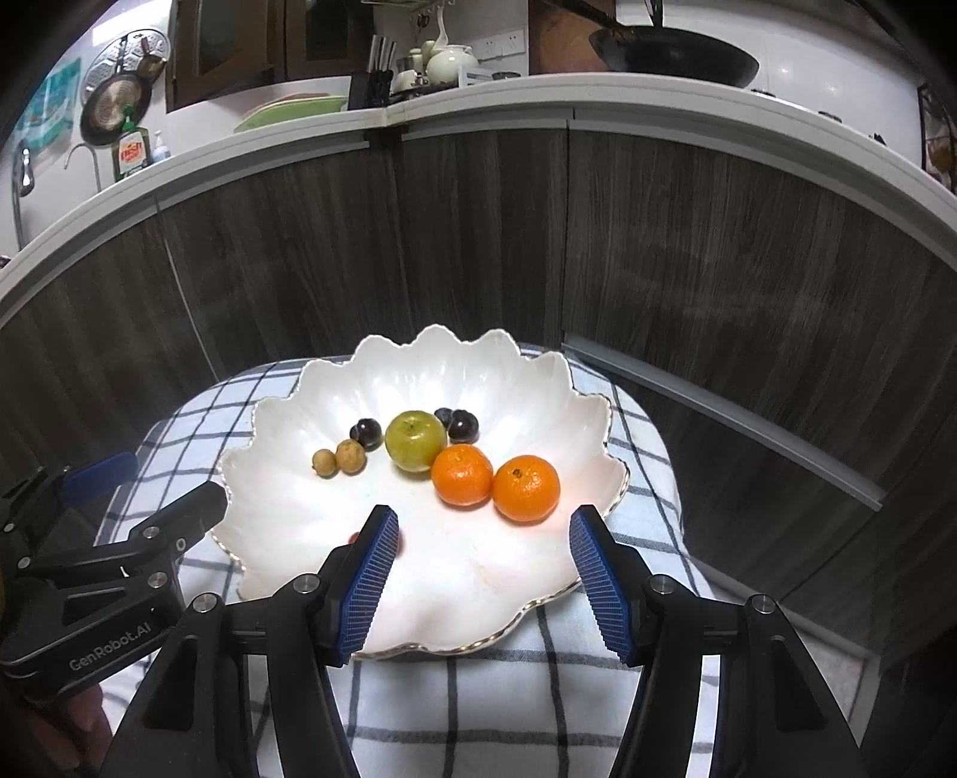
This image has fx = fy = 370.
Measured from the camera, the cloth is 159 millimetres away.
In the real scene, the green apple at (417, 438) and the cloth at (543, 701) are separated by 196 millimetres, point to point.
The breadth of the green apple is about 43 millimetres.
Measured from the camera, the green apple is 264 millimetres away.
The depth of the white scalloped bowl is 221 millimetres.
